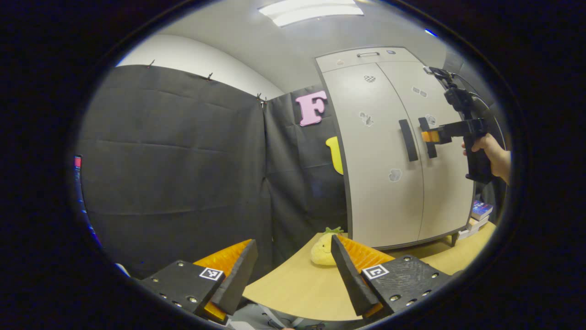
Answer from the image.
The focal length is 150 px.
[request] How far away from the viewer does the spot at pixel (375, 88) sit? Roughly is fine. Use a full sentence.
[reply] From the viewpoint of this photo, the spot at pixel (375, 88) is 41 centimetres away.
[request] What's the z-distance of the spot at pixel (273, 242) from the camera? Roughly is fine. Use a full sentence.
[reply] The z-distance from the camera to the spot at pixel (273, 242) is 120 centimetres.
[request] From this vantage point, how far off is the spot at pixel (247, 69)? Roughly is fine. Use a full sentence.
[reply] The camera sees the spot at pixel (247, 69) at a depth of 151 centimetres.
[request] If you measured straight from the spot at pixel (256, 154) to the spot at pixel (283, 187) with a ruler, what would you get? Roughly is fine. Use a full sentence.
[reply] distance from the spot at pixel (256, 154) to the spot at pixel (283, 187) is roughly 36 centimetres
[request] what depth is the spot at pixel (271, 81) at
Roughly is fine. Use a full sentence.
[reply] The spot at pixel (271, 81) is at a depth of 203 centimetres.
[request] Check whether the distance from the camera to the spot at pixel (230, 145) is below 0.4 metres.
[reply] no
